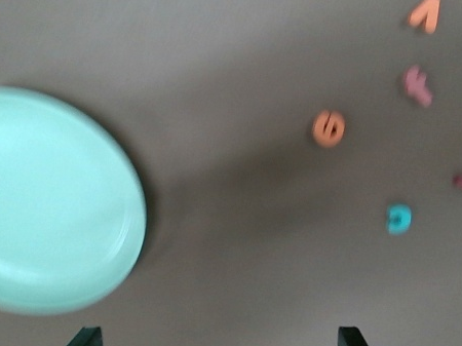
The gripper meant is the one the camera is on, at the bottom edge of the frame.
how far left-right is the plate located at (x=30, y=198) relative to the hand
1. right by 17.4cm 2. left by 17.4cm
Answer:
2.
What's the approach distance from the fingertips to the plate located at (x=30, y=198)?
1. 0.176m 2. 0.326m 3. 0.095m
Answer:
1.
